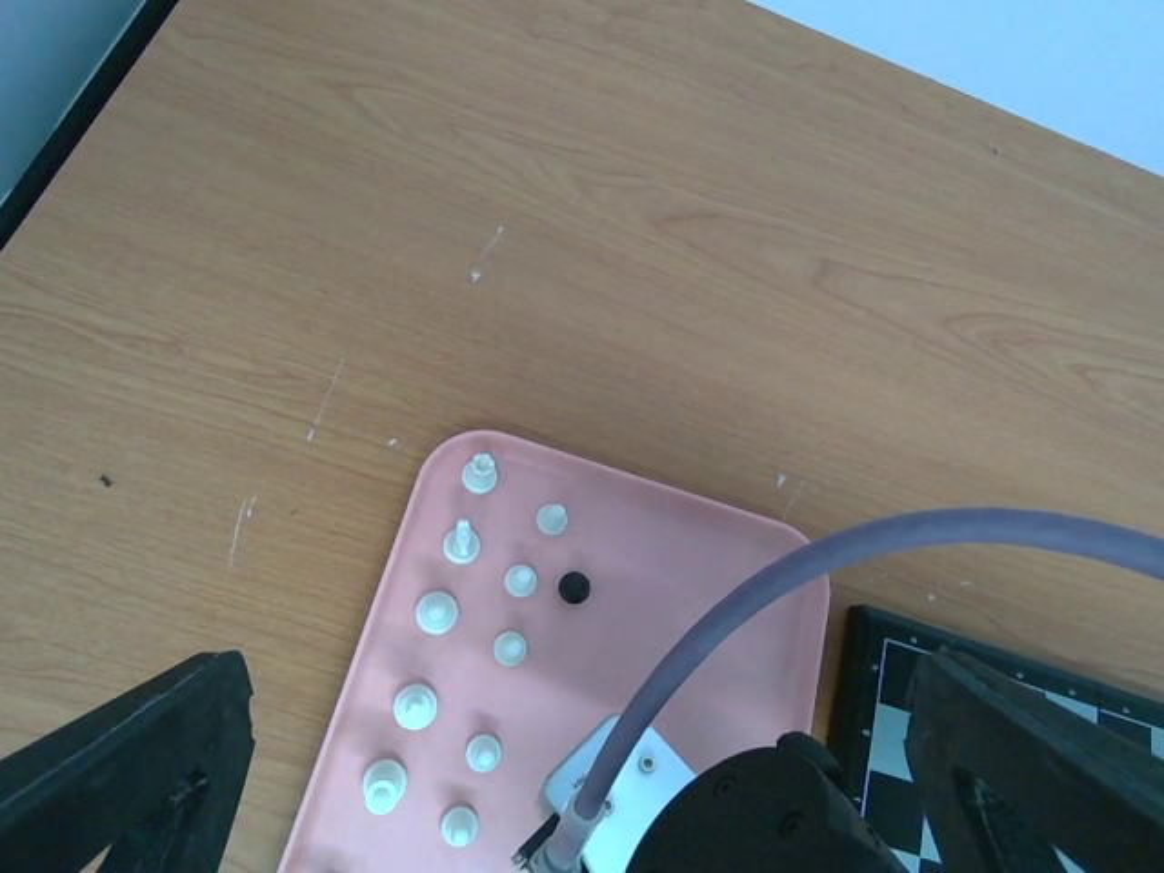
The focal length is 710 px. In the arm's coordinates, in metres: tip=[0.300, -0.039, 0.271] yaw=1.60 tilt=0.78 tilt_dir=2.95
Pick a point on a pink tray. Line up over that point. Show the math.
Pink tray: pixel (661, 550)
Where the gripper would land: (466, 685)
Offset right in the picture: about 0.097 m
Offset up in the picture: about 0.066 m
Picture right, in the arm's axes = (cos(yaw), sin(yaw)) = (cos(1.60), sin(1.60)) = (-0.029, 1.000)
Picture up, in the arm's axes = (-sin(yaw), cos(yaw)) = (-1.000, -0.029)
Move = offset right * picture right + offset up * picture up = 0.097 * (-0.029, 1.000) + 0.066 * (-1.000, -0.029) = (-0.069, 0.095) m
Goal = tip + move = (0.300, -0.039) + (-0.069, 0.095) = (0.231, 0.056) m
Distance to move = sqrt((-0.069)^2 + 0.095^2) = 0.117 m
Lined up already (within 0.02 m)? 0.117 >= 0.02, so no
